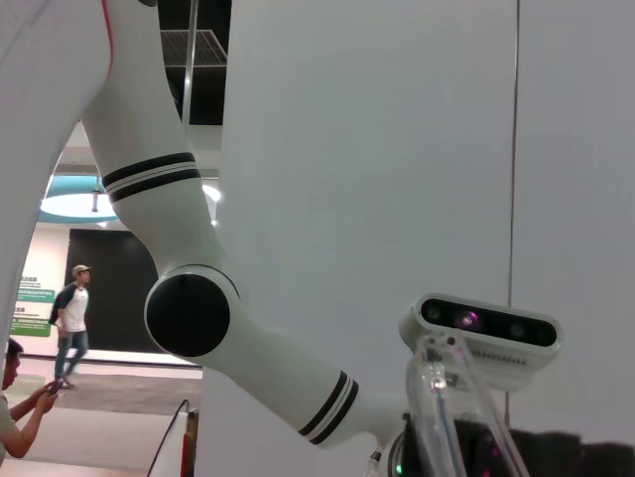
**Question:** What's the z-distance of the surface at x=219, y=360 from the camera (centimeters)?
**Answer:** Depth: 40.3 cm.

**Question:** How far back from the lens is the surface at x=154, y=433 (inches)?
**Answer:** 153.4 in from the camera.

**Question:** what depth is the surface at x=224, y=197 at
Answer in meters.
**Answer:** I'd estimate 0.815 m.

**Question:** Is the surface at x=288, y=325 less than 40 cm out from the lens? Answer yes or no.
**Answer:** no

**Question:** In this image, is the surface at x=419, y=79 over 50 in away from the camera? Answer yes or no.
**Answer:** no

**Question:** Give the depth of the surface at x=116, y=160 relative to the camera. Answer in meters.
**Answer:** It's about 0.404 m away.

